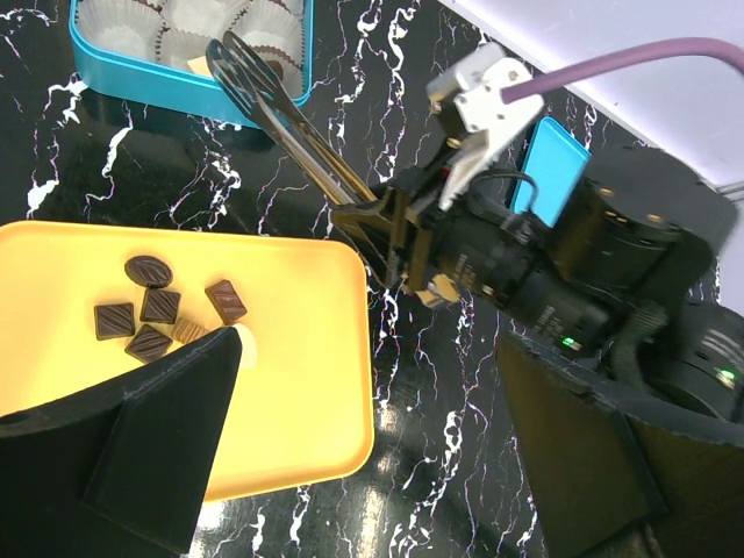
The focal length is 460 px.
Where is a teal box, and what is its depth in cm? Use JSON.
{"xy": [112, 74], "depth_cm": 34.8}
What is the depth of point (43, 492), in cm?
6.2
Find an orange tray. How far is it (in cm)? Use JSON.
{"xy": [298, 424], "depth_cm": 41.1}
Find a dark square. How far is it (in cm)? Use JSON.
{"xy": [161, 302], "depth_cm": 35.9}
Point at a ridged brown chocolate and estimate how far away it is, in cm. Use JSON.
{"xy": [148, 272], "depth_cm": 35.8}
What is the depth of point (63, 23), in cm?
36.8
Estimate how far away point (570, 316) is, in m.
0.24
